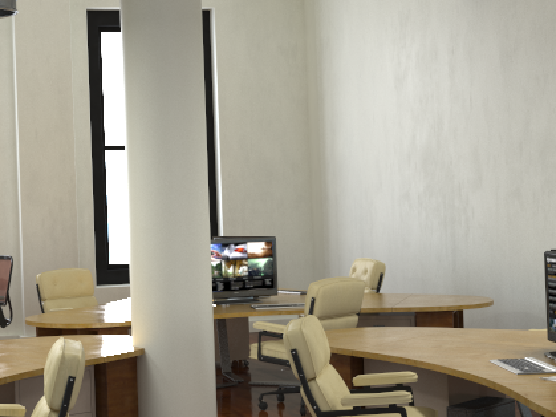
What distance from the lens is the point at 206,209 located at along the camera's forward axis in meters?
7.40

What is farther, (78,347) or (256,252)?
(256,252)

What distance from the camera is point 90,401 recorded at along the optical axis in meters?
7.24

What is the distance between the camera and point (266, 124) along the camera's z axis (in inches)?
572

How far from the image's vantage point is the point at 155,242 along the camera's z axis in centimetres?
723

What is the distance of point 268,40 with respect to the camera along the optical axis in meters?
14.6

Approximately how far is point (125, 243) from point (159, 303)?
49.7ft

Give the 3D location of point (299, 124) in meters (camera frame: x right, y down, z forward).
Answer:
(0.24, -1.04, 14.70)

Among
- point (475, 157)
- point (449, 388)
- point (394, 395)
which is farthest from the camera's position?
point (475, 157)

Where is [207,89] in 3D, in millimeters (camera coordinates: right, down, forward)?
(-873, -1459, 14470)

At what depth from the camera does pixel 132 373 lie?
7.33 meters

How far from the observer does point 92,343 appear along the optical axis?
24.9 feet

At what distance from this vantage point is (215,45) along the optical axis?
14.3 meters

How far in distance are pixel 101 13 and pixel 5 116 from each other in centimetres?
175

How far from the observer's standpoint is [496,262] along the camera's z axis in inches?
430

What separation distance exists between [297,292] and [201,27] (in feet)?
13.4

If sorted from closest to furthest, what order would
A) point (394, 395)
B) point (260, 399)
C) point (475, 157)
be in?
point (394, 395), point (260, 399), point (475, 157)

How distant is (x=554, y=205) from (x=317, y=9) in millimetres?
5170

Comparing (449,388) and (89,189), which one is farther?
(89,189)

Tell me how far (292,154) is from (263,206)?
0.74 m

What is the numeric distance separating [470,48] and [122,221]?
476 inches

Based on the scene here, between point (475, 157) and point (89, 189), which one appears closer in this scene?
point (475, 157)

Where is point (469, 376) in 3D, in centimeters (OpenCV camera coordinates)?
(93, 83, 611)
